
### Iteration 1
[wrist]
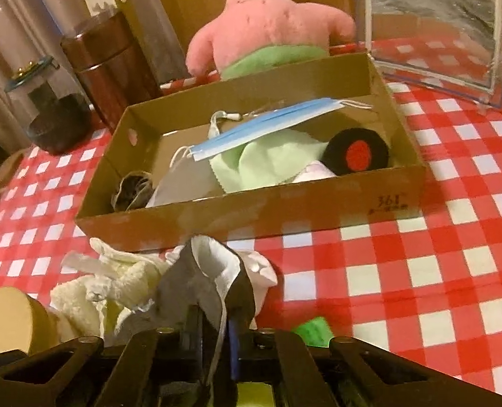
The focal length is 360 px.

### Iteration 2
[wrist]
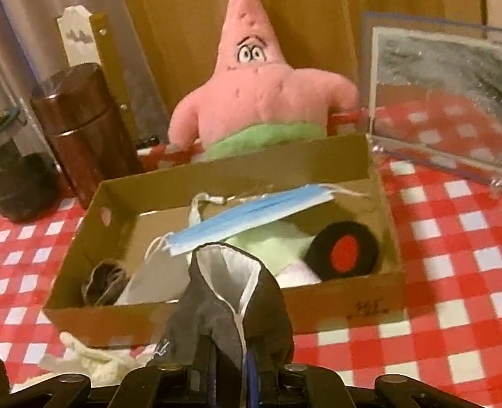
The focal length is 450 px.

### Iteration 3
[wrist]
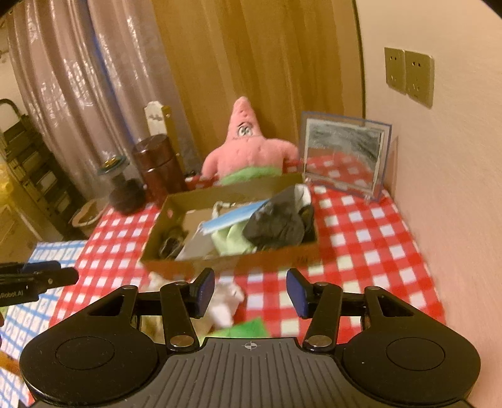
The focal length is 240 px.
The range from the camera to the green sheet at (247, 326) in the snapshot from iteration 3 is 266 millimetres.
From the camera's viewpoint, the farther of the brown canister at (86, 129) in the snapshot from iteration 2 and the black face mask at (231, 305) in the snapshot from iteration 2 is the brown canister.
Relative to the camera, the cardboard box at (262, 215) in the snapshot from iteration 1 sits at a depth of 313 millimetres.
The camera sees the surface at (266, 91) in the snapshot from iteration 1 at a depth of 449 millimetres.
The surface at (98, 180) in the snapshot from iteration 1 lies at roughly 379 millimetres from the camera.
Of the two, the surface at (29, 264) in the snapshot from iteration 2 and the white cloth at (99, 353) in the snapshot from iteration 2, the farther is the surface at (29, 264) in the snapshot from iteration 2.
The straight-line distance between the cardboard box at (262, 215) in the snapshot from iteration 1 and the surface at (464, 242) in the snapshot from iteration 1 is 186 millimetres.
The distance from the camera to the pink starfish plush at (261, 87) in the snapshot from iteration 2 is 510 millimetres.
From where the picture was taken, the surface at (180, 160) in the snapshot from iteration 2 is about 674 millimetres away.
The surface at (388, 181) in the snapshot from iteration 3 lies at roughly 500 millimetres from the camera.
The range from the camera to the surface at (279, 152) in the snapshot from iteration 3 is 551 millimetres.
